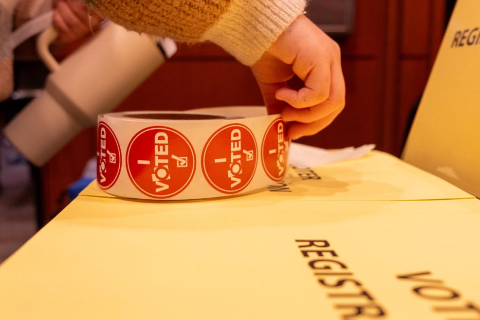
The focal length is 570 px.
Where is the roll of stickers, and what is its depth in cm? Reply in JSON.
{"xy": [190, 152], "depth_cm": 44.4}
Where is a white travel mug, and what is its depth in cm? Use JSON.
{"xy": [84, 87], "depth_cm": 63.8}
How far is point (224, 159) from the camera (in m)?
0.452
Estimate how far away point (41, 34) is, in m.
0.648
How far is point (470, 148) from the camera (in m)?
0.482
